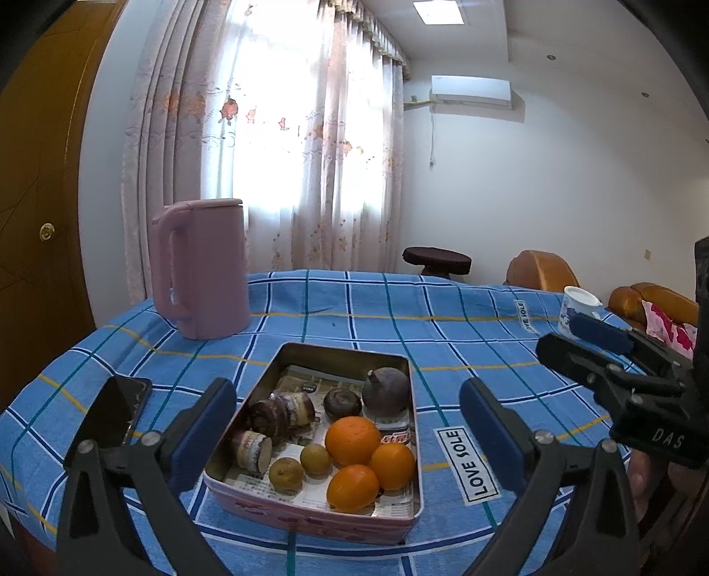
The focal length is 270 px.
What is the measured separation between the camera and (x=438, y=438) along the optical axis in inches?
9.31

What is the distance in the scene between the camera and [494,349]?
1.335ft

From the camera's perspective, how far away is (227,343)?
382 millimetres

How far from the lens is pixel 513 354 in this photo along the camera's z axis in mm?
390

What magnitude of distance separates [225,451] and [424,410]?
0.208m

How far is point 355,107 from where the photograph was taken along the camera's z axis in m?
1.586

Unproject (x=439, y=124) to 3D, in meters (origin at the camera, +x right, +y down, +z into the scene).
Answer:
(0.935, -1.794, 2.177)

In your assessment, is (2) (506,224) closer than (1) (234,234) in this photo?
No

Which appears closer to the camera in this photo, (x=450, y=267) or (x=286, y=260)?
(x=286, y=260)

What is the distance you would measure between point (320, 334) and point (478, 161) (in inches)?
101.25

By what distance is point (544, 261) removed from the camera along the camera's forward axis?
1301 millimetres

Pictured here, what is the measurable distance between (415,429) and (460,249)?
258.7 centimetres

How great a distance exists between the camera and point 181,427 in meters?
0.071

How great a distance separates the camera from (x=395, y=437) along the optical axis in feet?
0.779

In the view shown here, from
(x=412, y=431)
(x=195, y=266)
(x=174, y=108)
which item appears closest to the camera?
(x=412, y=431)

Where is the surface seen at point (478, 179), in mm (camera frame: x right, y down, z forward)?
(1267, -1194, 2193)

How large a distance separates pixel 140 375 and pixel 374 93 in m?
2.395

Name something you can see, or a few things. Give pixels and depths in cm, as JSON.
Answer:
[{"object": "tin", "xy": [310, 514], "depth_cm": 12.7}, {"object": "counter", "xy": [443, 328], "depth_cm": 47.1}]
